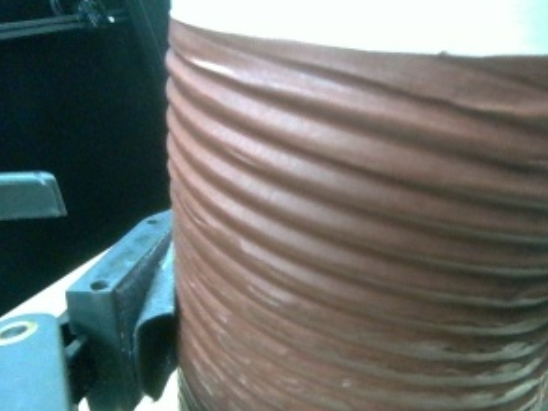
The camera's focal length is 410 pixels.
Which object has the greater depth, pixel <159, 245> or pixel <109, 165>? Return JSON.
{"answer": "pixel <109, 165>"}

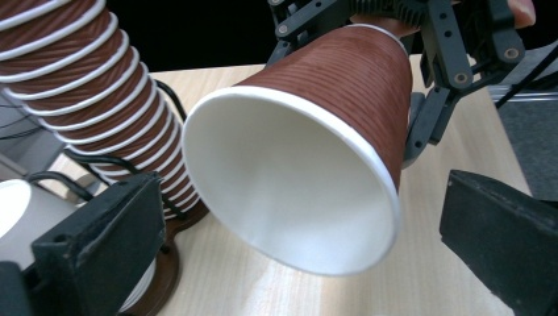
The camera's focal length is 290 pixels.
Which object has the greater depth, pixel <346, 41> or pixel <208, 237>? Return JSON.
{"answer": "pixel <208, 237>"}

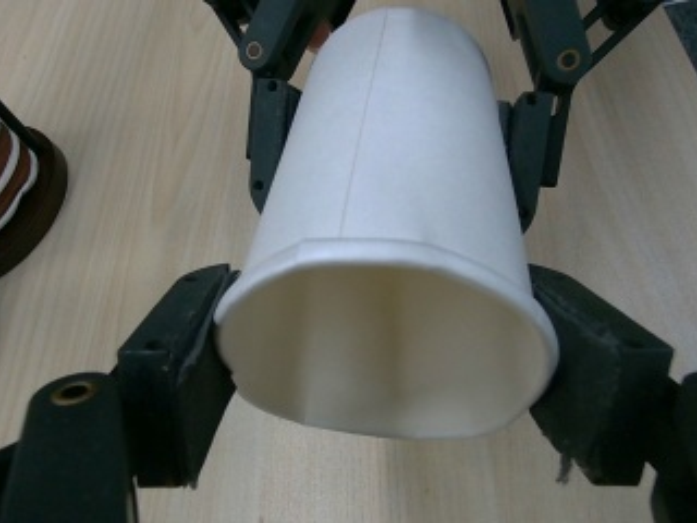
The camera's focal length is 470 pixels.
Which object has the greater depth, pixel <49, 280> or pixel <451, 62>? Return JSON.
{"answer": "pixel <49, 280>"}

